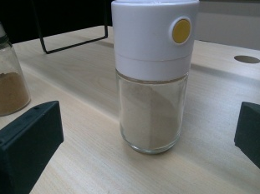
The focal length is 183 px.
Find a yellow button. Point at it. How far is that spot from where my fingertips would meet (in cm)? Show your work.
Where the fingertips would meet: pixel (146, 104), depth: about 11.2 cm
Yellow button: pixel (181, 30), depth: about 12.5 cm
Ahead = object depth - fingertip depth = 12.5 - 11.2 = 1.3 cm
Right of the fingertips: about 2.6 cm
Down from the fingertips: about -5.0 cm
Total distance = sqrt(ahead^2 + right^2 + down^2) = sqrt(1.3^2 + 2.6^2 + (-5.0)^2) = 5.8 cm
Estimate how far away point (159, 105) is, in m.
0.158
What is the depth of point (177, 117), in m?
0.176
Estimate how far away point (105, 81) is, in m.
0.334
